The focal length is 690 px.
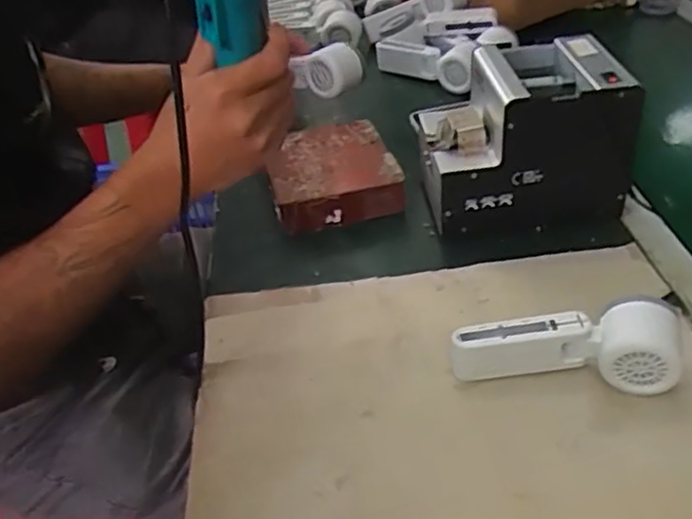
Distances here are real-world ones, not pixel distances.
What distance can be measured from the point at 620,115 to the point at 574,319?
201 millimetres

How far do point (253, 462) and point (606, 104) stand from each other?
1.358 ft

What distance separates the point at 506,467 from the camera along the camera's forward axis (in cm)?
47.1

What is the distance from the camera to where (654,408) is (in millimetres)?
496

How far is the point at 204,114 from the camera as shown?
494mm

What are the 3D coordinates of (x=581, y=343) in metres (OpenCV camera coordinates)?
(0.178, 0.063, 0.511)

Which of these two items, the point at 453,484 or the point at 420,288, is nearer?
the point at 453,484

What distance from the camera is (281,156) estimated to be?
0.722 m

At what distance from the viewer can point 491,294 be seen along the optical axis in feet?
1.974

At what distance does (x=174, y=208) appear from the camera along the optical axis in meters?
0.519

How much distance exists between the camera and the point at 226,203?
751 mm

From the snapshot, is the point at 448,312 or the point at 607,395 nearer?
the point at 607,395

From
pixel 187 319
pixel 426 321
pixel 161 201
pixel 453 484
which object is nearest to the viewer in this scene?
pixel 453 484

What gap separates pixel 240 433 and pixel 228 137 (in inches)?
8.55

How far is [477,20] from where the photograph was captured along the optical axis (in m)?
0.945

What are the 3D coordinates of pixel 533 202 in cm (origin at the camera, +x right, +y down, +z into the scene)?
(17.9, -5.4, 64.8)

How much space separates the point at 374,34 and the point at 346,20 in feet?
0.171

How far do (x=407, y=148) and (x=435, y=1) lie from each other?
318mm

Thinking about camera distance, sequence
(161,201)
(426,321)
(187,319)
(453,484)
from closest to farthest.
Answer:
(453,484) < (161,201) < (426,321) < (187,319)

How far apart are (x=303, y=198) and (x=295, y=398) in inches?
8.79

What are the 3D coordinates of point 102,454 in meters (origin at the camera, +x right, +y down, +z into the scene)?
(-0.236, 0.189, 0.685)

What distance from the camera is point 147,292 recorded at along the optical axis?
0.809m

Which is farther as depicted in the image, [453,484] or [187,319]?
[187,319]
